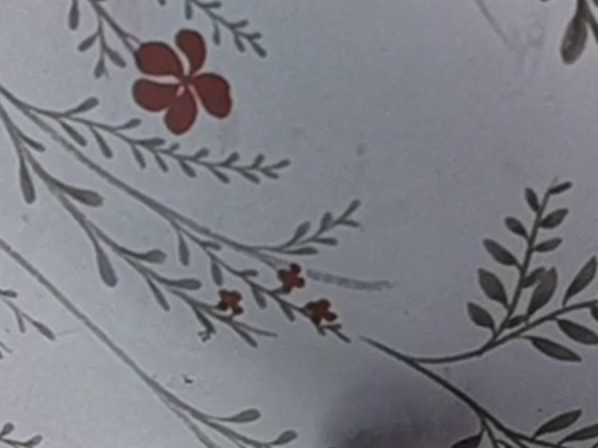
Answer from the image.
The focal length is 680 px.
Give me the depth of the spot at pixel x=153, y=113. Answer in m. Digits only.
0.093

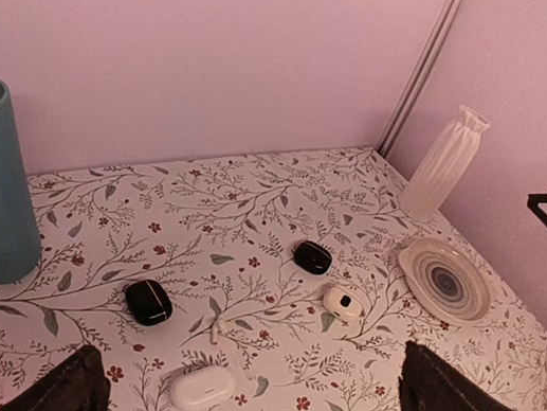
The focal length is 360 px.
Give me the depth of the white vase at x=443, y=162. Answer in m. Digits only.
0.616

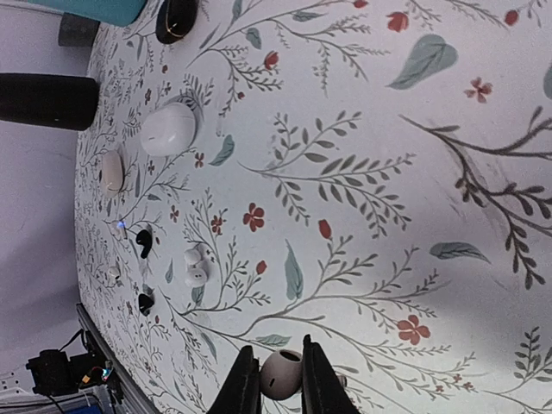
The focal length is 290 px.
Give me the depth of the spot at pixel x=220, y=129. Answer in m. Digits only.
0.189

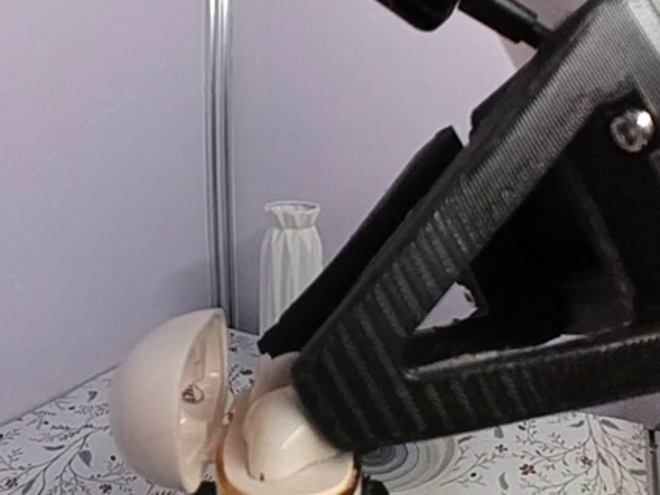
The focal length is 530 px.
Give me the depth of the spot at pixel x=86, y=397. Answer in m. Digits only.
0.628

